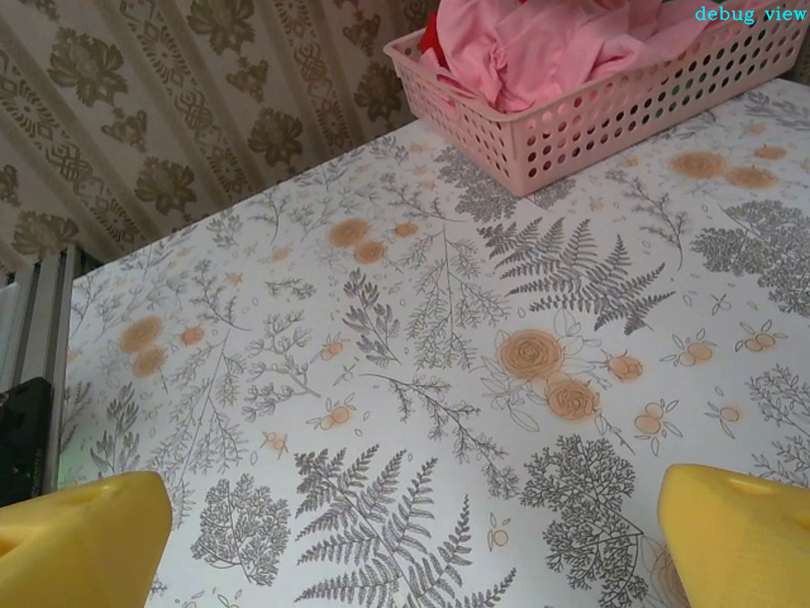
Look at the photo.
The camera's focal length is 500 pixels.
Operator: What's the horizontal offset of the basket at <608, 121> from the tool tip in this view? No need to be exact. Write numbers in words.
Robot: Right: one hundred sixty-nine millimetres
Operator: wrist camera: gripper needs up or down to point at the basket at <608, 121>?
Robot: Up
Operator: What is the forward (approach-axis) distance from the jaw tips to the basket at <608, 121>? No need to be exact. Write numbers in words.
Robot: Three hundred sixty-eight millimetres
